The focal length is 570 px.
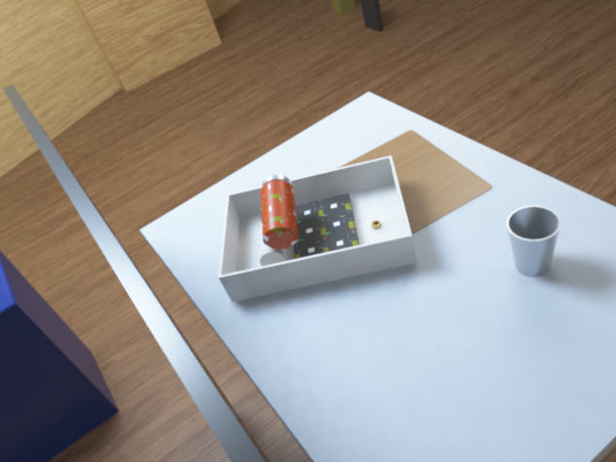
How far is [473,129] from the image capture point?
9.040 ft

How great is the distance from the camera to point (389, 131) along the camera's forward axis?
144.8cm

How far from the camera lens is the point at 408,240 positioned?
1.058 meters

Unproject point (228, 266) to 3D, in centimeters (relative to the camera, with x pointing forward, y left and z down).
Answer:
(117.3, 16.3, 7.2)

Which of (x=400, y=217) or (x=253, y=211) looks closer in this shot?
(x=400, y=217)

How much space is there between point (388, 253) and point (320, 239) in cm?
16.7

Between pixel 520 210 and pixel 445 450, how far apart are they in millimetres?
431

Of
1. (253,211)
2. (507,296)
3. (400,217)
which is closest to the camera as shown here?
(507,296)

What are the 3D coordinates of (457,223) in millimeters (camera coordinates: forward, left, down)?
(1150, -305, -16)

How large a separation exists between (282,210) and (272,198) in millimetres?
38

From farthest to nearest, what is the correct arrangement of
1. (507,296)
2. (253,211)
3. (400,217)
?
(253,211) > (400,217) > (507,296)

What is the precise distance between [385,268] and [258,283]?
0.825 feet

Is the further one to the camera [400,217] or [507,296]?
[400,217]

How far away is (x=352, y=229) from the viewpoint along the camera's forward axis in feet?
3.883

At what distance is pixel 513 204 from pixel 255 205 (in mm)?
569

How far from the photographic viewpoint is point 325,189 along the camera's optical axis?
1.292 meters

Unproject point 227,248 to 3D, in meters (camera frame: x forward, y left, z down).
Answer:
(1.193, 0.168, 0.037)

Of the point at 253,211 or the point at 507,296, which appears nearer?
the point at 507,296

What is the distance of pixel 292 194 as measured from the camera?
1180 mm

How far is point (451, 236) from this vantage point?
112.7 centimetres

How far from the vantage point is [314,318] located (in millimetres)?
1067

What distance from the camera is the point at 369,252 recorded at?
1075 millimetres

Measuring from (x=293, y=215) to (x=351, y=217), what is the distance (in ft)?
0.465
